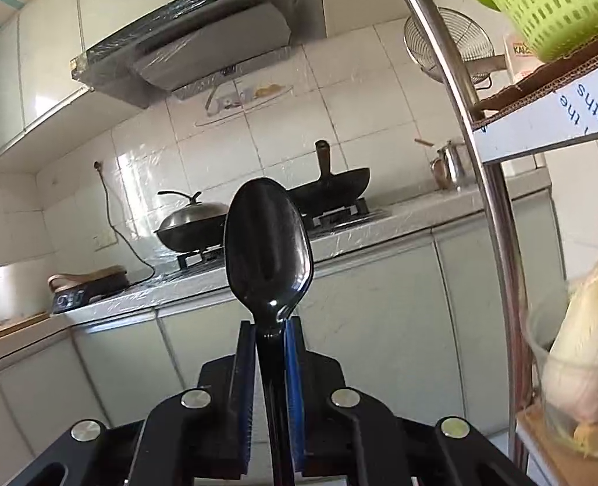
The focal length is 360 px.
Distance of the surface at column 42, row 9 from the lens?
I'd say 107.1 cm.

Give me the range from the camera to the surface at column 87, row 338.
Close to 101.9 cm.

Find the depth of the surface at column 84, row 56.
95.6 cm from the camera.

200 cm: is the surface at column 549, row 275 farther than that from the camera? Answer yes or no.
No

